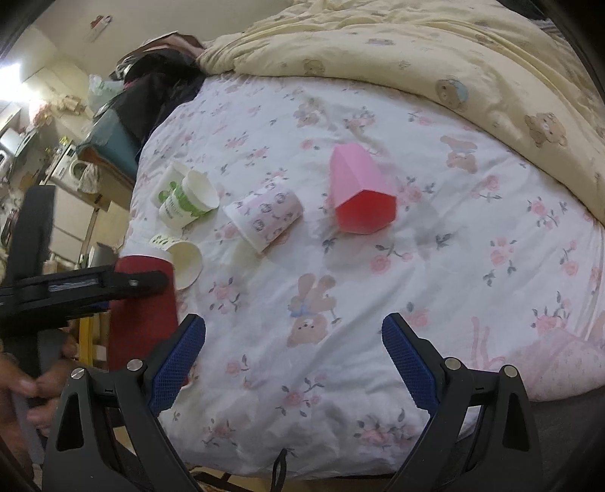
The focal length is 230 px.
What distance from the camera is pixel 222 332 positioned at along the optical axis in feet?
0.849

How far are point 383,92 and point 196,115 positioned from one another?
1.625ft

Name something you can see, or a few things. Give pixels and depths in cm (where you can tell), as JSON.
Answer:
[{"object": "yellow bear blanket", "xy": [435, 57]}, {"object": "red cup", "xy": [142, 303], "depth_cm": 16.4}]

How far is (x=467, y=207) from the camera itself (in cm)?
19.8

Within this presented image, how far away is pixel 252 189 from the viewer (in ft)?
1.103

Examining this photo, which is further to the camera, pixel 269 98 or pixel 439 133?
pixel 269 98

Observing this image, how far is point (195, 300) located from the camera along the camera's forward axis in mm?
293

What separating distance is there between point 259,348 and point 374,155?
273mm

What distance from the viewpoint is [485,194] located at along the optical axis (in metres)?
0.190

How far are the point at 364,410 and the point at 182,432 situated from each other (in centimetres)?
22.3

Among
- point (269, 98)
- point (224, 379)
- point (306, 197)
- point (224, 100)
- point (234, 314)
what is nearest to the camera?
point (224, 379)

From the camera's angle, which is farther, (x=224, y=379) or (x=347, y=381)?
(x=224, y=379)

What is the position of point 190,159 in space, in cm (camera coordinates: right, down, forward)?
(-22.4, -20.2, 44.6)

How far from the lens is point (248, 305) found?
10.34 inches

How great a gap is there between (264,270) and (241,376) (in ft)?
0.416

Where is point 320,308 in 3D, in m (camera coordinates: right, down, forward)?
(0.027, 0.057, 0.229)

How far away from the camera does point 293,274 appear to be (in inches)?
10.14

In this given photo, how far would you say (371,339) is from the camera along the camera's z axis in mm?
195
